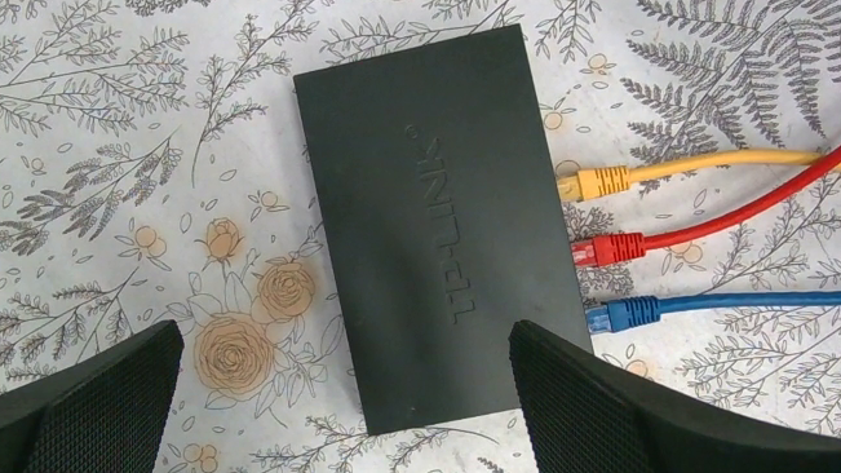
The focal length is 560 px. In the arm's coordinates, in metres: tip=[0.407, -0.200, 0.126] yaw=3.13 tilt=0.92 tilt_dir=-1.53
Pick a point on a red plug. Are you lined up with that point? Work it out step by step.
Red plug: pixel (609, 250)
Going straight down, the gripper lands at: (364, 311)
Gap right in the picture: about 0.104 m
Gap up in the picture: about 0.025 m
Picture right, in the arm's axes = (cos(yaw), sin(yaw)) = (cos(3.13), sin(3.13)) = (-1.000, 0.012)
Picture up, in the arm's axes = (-sin(yaw), cos(yaw)) = (-0.012, -1.000)
Move = gap right * picture right + gap up * picture up = 0.104 * (-1.000, 0.012) + 0.025 * (-0.012, -1.000) = (-0.104, -0.024) m
Target = tip + move = (0.407, -0.200) + (-0.104, -0.024) = (0.303, -0.224) m
Distance to move = sqrt((-0.104)^2 + (-0.024)^2) = 0.107 m
Lined up (within 0.02 m)? 0.107 >= 0.02, so no
